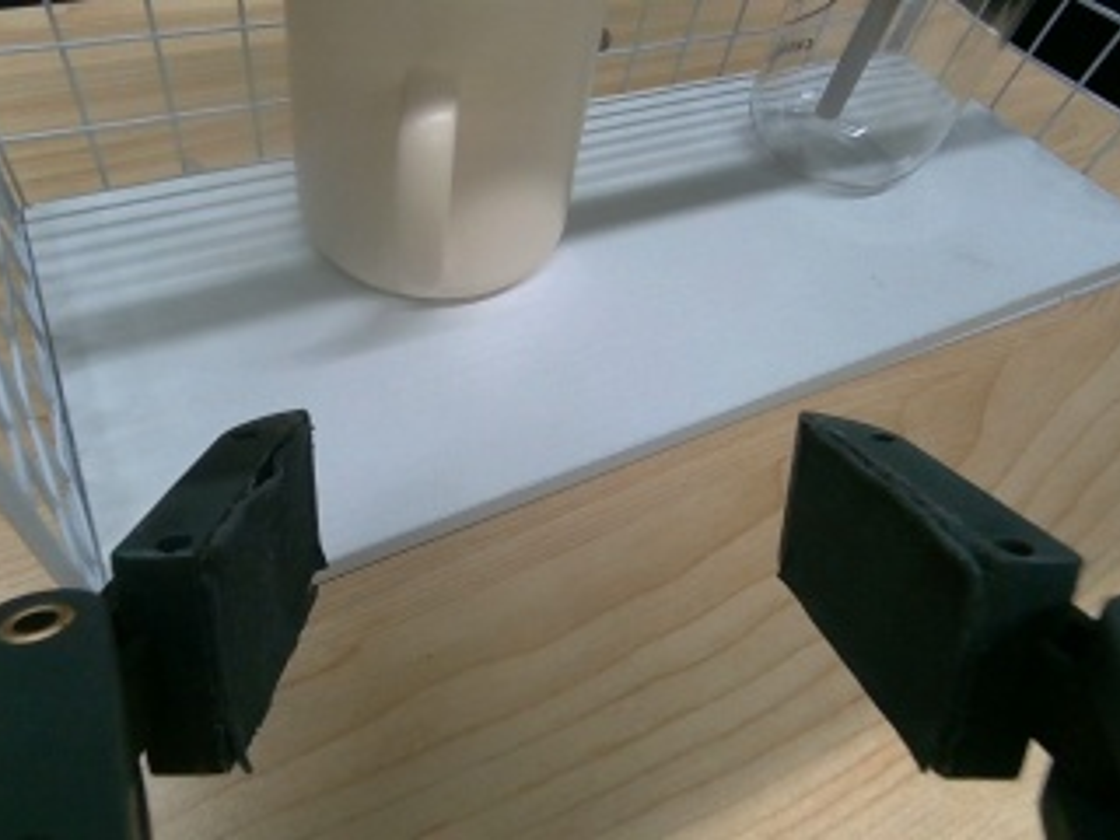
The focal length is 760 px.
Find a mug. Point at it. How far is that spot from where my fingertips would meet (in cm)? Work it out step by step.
Where the fingertips would meet: pixel (545, 463), depth: about 11.2 cm
Mug: pixel (435, 82), depth: about 15.2 cm
Forward = object depth - fingertip depth = 15.2 - 11.2 = 4.0 cm
Right of the fingertips: about -1.8 cm
Down from the fingertips: about -7.4 cm
Total distance = sqrt(forward^2 + right^2 + down^2) = sqrt(4.0^2 + (-1.8)^2 + (-7.4)^2) = 8.6 cm
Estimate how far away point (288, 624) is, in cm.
8.9
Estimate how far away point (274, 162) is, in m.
0.257
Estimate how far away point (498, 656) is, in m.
0.183
